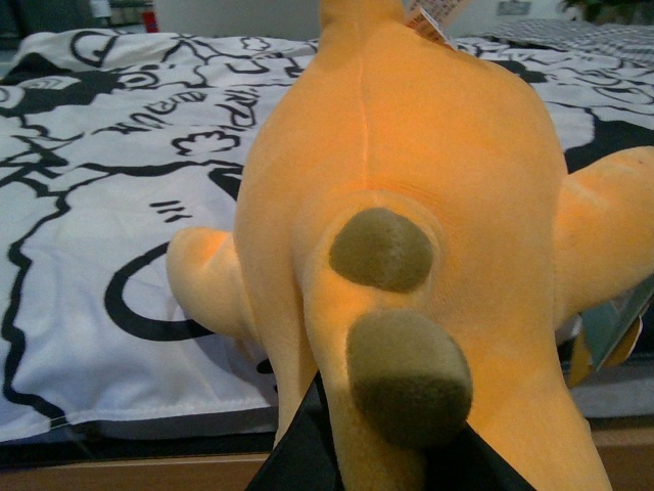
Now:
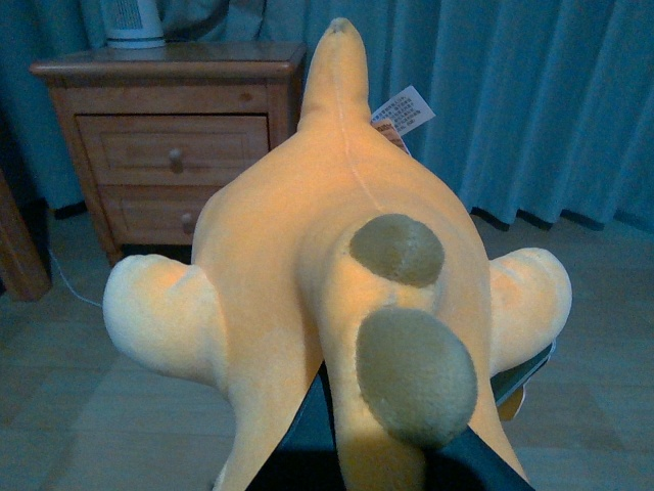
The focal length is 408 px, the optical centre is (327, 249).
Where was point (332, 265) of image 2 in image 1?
moved
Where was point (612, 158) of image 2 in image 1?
hidden
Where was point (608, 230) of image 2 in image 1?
hidden
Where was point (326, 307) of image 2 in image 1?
moved
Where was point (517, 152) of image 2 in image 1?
hidden
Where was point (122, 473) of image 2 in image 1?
out of view
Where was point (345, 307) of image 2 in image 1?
moved
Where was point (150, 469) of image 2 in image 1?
out of view
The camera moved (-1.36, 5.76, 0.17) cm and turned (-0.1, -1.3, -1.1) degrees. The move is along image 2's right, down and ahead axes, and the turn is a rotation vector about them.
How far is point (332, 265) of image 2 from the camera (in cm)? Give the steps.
Same point in image 1: it moved, so can't triangulate
Estimated depth ~ 7.6 cm
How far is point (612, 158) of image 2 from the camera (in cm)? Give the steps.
Same point in image 1: hidden, so can't triangulate
Estimated depth ~ 113.9 cm
